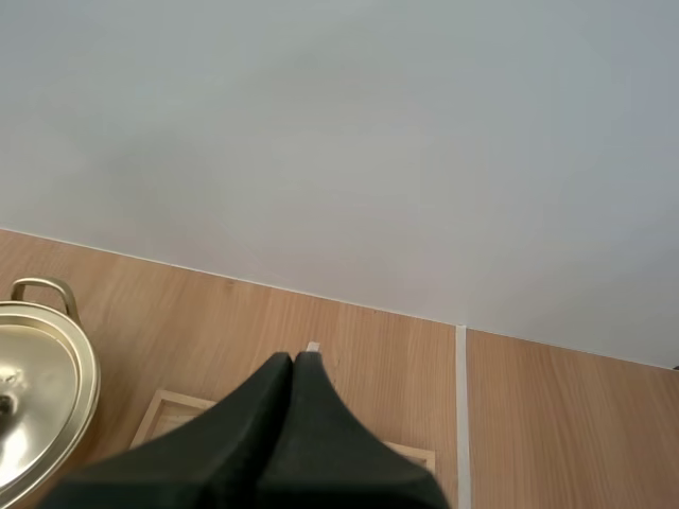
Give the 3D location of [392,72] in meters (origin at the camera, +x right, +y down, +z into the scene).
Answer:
(0.032, -0.121, 0.266)

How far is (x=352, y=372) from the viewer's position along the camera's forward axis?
435mm

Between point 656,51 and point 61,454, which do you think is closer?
point 656,51

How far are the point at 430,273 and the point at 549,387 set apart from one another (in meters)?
0.191

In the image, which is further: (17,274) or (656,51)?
(17,274)

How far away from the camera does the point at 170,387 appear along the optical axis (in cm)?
40.2

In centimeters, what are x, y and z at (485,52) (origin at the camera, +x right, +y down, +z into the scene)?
(8.7, -12.5, 24.7)

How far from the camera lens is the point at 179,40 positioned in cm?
27.2

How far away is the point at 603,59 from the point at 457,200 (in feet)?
0.447

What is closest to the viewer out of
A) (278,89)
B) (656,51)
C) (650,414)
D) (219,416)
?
(219,416)

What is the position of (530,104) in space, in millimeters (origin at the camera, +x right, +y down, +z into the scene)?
(123, -101, 267)

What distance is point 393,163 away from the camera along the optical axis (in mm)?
322

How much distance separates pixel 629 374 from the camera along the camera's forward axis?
0.472 metres

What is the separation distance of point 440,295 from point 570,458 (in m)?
0.204

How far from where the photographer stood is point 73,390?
32.2cm

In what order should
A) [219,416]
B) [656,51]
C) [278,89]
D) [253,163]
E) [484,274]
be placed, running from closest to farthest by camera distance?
[219,416] → [656,51] → [278,89] → [253,163] → [484,274]

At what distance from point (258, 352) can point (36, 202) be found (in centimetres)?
28.9

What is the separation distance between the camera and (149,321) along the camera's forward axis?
44.2 centimetres

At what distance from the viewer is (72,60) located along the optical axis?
29.6cm

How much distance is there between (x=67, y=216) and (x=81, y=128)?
14.7 centimetres

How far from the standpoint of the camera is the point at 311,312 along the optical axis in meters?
0.474

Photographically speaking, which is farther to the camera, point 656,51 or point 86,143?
point 86,143

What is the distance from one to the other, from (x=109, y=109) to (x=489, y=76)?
0.940 ft
